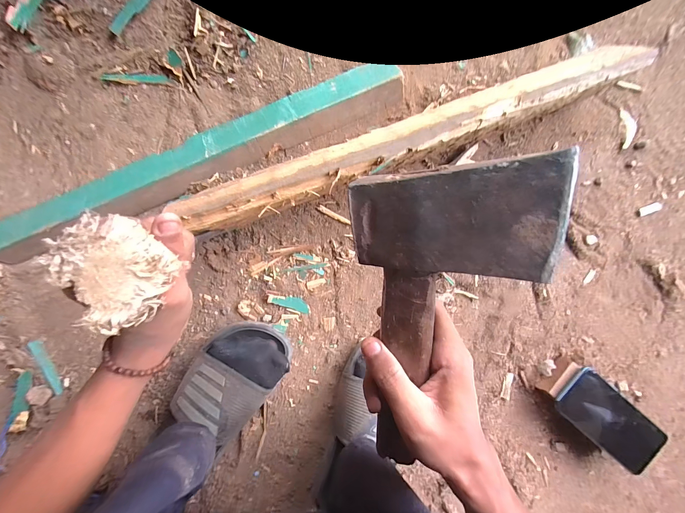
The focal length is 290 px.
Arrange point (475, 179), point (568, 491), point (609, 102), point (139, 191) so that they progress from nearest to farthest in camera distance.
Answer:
point (475, 179), point (139, 191), point (609, 102), point (568, 491)

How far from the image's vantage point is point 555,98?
1.033ft

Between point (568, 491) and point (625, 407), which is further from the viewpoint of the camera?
point (568, 491)

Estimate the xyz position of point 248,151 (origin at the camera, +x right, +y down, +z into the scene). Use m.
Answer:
(-0.119, -0.134, 0.373)

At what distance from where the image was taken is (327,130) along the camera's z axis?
1.274ft

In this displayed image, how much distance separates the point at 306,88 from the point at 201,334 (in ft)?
1.191

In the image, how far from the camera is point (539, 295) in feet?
1.403

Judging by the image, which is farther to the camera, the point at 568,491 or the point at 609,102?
the point at 568,491

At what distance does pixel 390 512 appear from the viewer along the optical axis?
221 mm

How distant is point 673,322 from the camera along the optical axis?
444 millimetres

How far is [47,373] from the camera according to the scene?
0.392 meters

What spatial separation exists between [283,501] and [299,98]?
581 mm

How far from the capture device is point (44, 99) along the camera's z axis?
36.9 centimetres

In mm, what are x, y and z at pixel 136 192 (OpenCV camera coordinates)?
(-253, -79, 360)

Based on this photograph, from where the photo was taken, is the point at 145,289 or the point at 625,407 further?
the point at 625,407

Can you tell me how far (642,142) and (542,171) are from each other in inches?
17.29

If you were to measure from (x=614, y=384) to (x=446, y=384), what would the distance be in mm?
445

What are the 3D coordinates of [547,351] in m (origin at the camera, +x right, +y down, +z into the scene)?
(0.307, 0.142, 0.439)

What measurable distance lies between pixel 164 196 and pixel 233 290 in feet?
0.489

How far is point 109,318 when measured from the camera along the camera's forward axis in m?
0.174

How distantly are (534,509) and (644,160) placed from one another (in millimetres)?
547

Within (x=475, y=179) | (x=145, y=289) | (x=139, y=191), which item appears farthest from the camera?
(x=139, y=191)

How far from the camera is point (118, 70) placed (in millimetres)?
367
